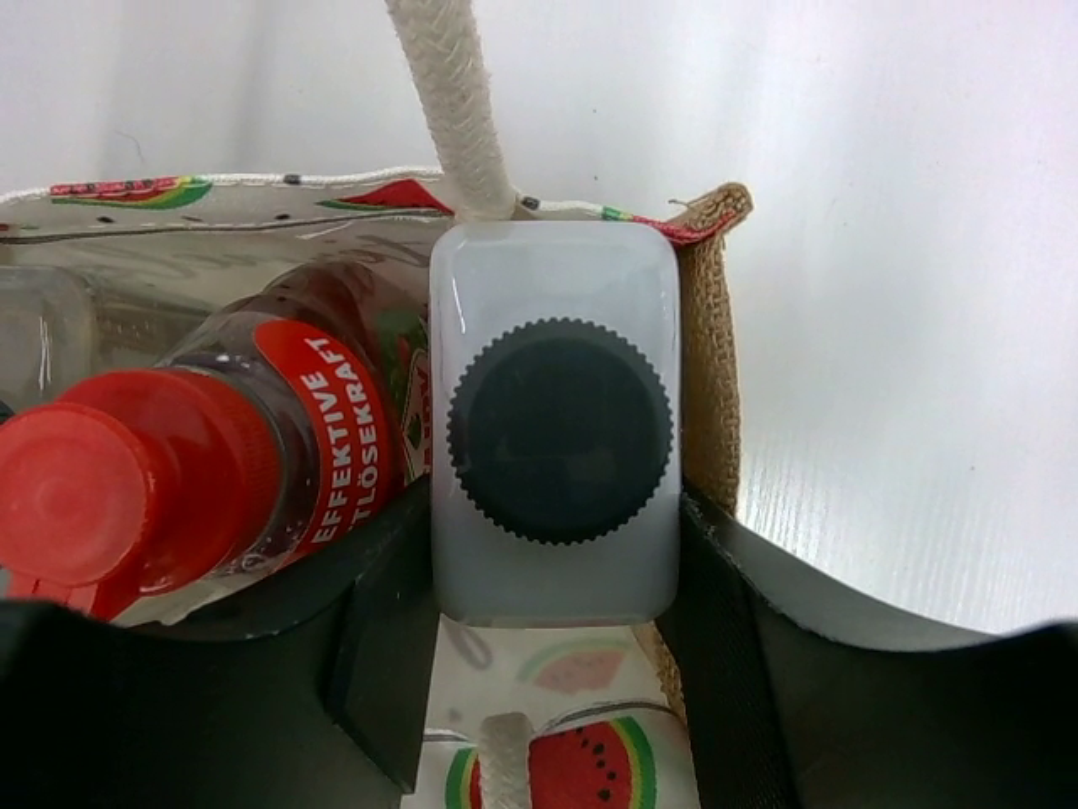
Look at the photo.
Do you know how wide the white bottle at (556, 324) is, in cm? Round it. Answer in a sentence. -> The white bottle at (556, 324) measures 4 centimetres across.
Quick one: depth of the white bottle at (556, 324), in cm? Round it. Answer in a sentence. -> The white bottle at (556, 324) appears at a camera distance of 10 centimetres.
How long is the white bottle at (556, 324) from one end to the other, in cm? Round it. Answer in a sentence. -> Tip to tip, the white bottle at (556, 324) measures about 7 centimetres.
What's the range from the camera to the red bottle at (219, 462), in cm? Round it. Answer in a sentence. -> From where the picture was taken, the red bottle at (219, 462) is about 7 centimetres away.
